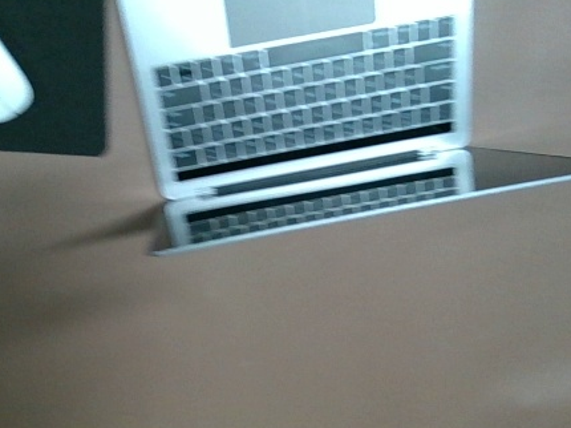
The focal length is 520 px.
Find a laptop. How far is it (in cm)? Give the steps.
Location: (306, 93)
Edge pixels: (140, 101), (470, 101)
Span in pixels = 470 − 140 = 330 px
True span ≈ 31.2 cm
Distance from the camera = focal length × true span ÷ span in pixels = 520 × 31.2 ÷ 330 = 49.2 cm
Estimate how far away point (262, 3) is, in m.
0.438
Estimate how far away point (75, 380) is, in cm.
56.9
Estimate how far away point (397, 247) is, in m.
0.543
